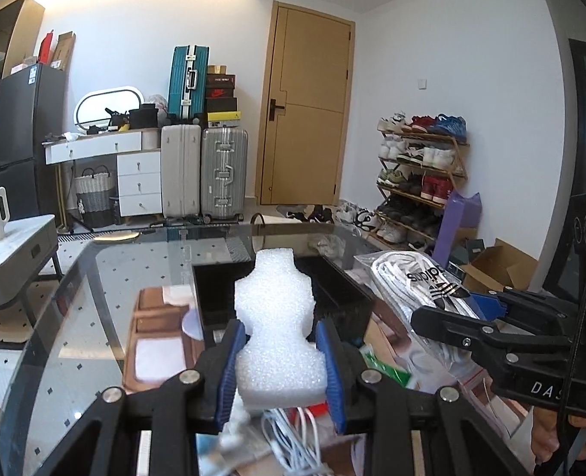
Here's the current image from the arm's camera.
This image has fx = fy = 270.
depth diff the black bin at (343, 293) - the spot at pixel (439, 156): -41.8in
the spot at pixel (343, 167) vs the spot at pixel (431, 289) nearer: the spot at pixel (431, 289)
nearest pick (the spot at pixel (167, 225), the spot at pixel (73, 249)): the spot at pixel (73, 249)
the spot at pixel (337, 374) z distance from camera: 3.1in
